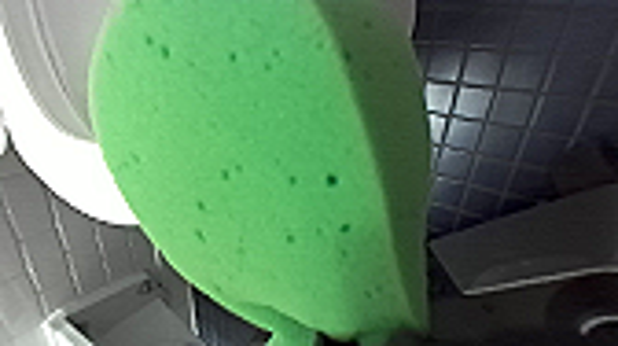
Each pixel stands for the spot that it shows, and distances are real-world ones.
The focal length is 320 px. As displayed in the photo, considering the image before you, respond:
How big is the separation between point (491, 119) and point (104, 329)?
44.45 inches

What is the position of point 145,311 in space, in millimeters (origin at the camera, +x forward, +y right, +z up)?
(1046, -507, -442)

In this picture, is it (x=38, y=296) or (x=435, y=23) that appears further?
(x=38, y=296)

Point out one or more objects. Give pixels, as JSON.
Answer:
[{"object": "bright green sponge", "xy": [266, 156]}]

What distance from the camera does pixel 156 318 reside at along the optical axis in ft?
3.378

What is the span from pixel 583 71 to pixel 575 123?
0.065 meters

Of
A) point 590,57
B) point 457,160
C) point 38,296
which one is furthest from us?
point 38,296

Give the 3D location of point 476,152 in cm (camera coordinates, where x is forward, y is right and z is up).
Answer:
(50.5, 27.8, 3.7)

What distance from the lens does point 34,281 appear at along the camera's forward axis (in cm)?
79.4

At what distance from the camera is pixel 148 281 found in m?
1.055

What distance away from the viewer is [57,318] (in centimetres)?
83.9

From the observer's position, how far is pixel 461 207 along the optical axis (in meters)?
0.540

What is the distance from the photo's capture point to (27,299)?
789 millimetres

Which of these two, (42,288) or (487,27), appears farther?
(42,288)

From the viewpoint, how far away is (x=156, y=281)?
3.678ft

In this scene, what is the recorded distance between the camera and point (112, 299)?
3.122 feet

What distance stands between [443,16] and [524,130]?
202 millimetres

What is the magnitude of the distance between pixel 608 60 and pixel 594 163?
12.5cm
